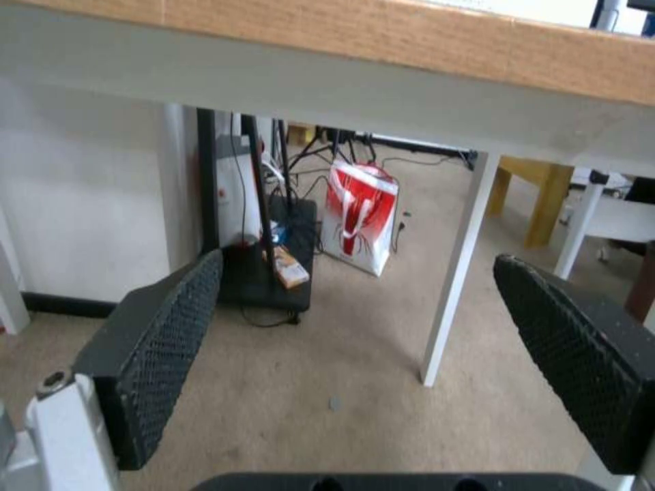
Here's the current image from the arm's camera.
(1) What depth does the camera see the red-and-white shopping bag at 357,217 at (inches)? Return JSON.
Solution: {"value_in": 52.3}
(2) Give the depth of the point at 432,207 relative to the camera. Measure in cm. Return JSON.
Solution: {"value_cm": 205.2}
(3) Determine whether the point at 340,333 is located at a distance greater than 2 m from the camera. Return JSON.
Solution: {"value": false}
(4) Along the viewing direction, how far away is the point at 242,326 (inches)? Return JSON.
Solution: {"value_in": 42.7}
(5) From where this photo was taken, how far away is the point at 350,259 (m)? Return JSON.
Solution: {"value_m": 1.417}
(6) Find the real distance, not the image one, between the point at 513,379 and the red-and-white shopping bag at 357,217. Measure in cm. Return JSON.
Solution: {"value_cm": 68.5}
